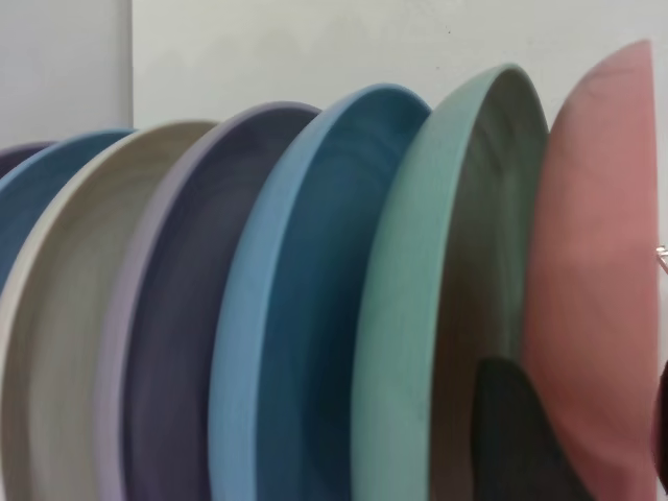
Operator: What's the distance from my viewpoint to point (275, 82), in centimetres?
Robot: About 36.6 cm
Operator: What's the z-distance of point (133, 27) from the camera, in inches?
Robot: About 15.9 in
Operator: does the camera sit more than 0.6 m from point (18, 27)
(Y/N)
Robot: N
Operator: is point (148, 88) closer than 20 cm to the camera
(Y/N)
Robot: N
